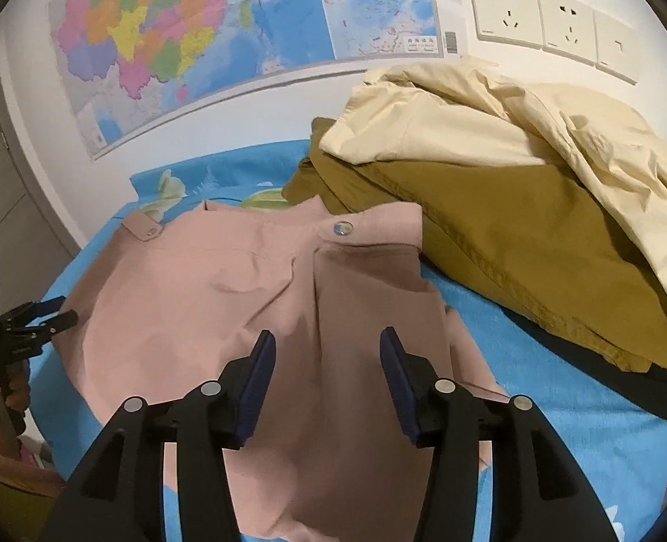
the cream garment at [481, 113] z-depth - 154 millimetres
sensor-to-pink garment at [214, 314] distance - 180 millimetres
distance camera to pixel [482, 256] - 152 millimetres
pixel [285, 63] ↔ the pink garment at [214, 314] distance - 327 millimetres
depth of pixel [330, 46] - 260 millimetres
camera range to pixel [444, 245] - 176 millimetres
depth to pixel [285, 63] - 289 millimetres
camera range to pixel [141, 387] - 140 millimetres
